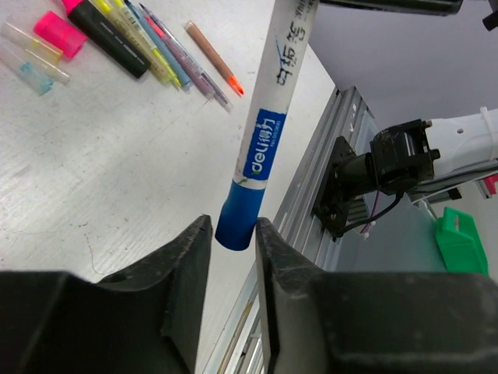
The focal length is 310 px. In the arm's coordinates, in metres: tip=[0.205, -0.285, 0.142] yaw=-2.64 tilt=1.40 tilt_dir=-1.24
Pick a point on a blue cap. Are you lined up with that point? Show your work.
Blue cap: pixel (236, 222)
Going straight down, the gripper lands at: (232, 224)
Gap right in the picture ≈ -0.006 m
Gap up in the picture ≈ -0.003 m
Picture right, in the arm's axes = (cos(yaw), sin(yaw)) = (cos(-2.64), sin(-2.64)) = (-0.877, -0.481)
Picture up, in the arm's axes = (-sin(yaw), cos(yaw)) = (0.481, -0.877)
Move = gap right × picture right + gap up × picture up = -0.006 × (-0.877, -0.481) + (-0.003) × (0.481, -0.877) = (0.004, 0.006) m
New position = tip + move = (0.205, -0.285) + (0.004, 0.006) = (0.209, -0.279) m
Length of the move = √(0.004² + 0.006²) = 0.007 m
Lined up (within 0.02 m)? 0.007 < 0.02, so yes
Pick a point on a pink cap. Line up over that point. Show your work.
Pink cap: pixel (58, 33)
Going straight down, the gripper lands at: (232, 224)
Gap right in the picture ≈ -0.089 m
Gap up in the picture ≈ 0.166 m
Picture right, in the arm's axes = (cos(yaw), sin(yaw)) = (cos(-2.64), sin(-2.64)) = (-0.877, -0.481)
Picture up, in the arm's axes = (-sin(yaw), cos(yaw)) = (0.481, -0.877)
Move = gap right × picture right + gap up × picture up = -0.089 × (-0.877, -0.481) + 0.166 × (0.481, -0.877) = (0.158, -0.103) m
New position = tip + move = (0.205, -0.285) + (0.158, -0.103) = (0.363, -0.388) m
Length of the move = √(0.158² + (-0.103)²) = 0.189 m
Lined up before moving (within 0.02 m)? 0.189 ≥ 0.02, so no
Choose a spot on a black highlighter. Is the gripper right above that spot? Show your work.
Black highlighter: pixel (109, 37)
Going straight down, the gripper lands at: (232, 224)
Gap right in the picture ≈ -0.053 m
Gap up in the picture ≈ 0.190 m
Picture right, in the arm's axes = (cos(yaw), sin(yaw)) = (cos(-2.64), sin(-2.64)) = (-0.877, -0.481)
Picture up, in the arm's axes = (-sin(yaw), cos(yaw)) = (0.481, -0.877)
Move = gap right × picture right + gap up × picture up = -0.053 × (-0.877, -0.481) + 0.190 × (0.481, -0.877) = (0.138, -0.141) m
New position = tip + move = (0.205, -0.285) + (0.138, -0.141) = (0.343, -0.426) m
Length of the move = √(0.138² + (-0.141)²) = 0.197 m
Lined up (within 0.02 m)? 0.197 ≥ 0.02, so no
